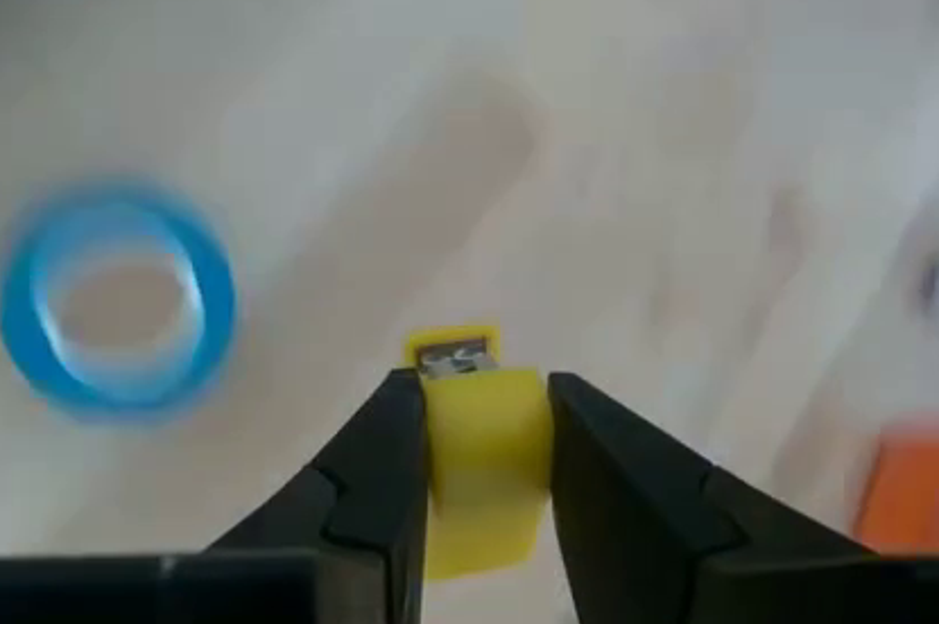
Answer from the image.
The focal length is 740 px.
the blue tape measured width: 6.0 cm
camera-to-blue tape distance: 19.9 cm
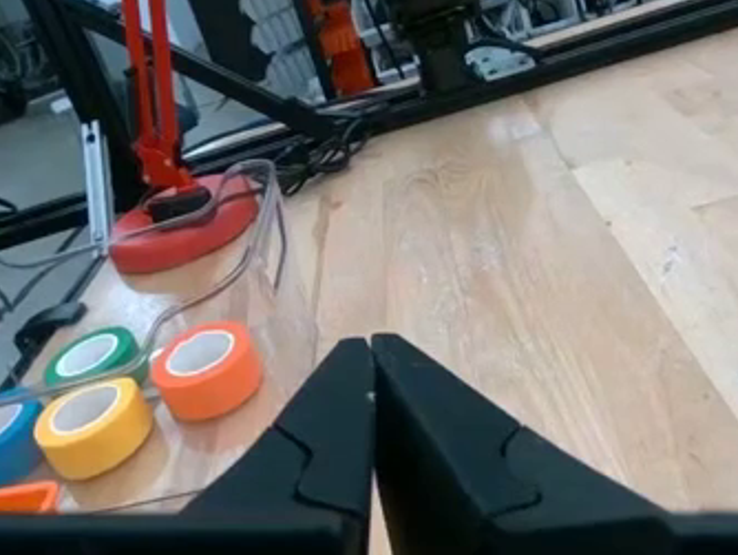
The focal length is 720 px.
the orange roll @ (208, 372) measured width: 5.7 cm
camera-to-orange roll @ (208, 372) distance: 39.7 cm
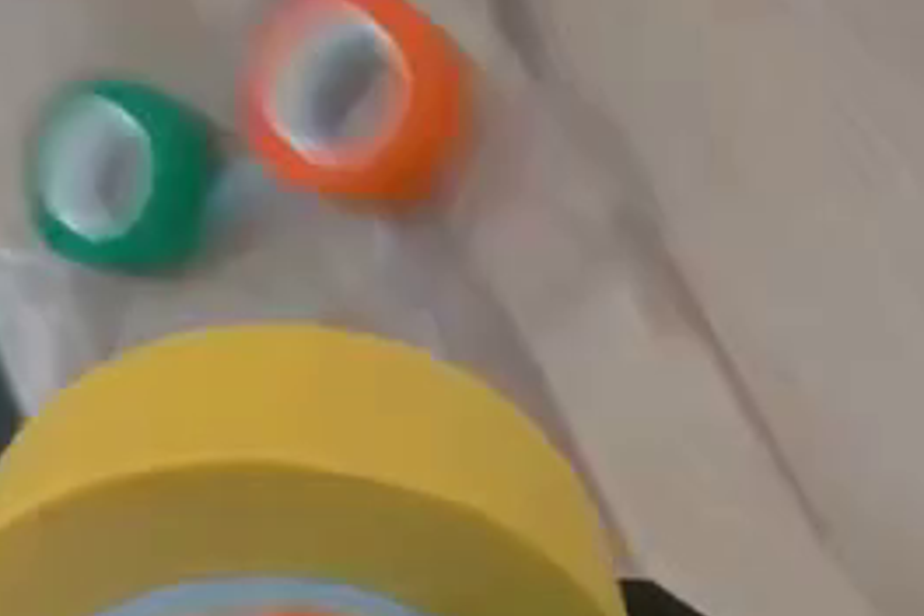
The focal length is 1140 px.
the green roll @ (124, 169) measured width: 6.1 cm
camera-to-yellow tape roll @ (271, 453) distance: 7.4 cm
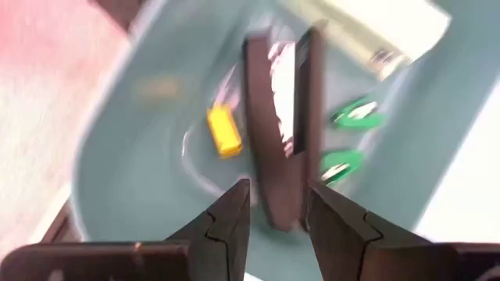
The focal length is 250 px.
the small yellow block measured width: 1.8 cm
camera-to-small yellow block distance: 18.3 cm
